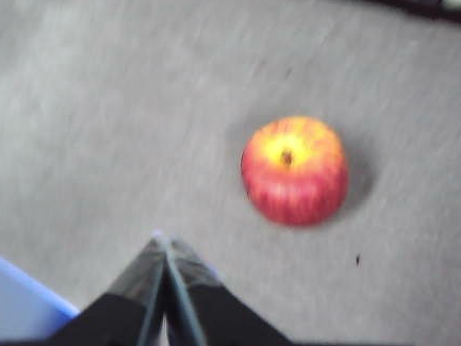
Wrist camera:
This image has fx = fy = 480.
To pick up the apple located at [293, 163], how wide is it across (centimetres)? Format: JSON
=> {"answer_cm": 6.6}
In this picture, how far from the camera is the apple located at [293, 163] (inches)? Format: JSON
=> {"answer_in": 12.2}
